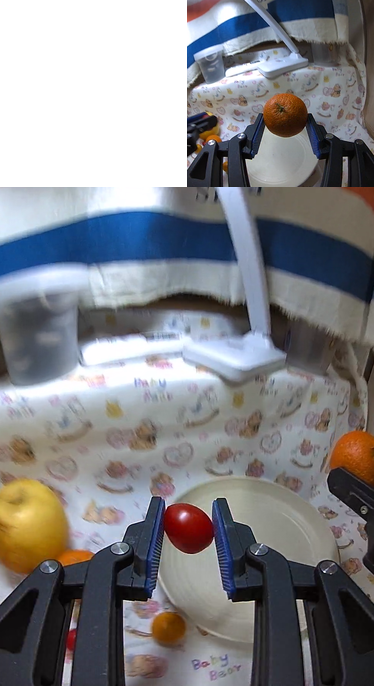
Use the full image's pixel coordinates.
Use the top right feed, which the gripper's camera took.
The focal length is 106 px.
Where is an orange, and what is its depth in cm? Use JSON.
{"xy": [285, 114], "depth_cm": 9.6}
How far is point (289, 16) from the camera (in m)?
0.195
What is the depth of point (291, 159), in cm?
18.7
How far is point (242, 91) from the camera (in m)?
0.267
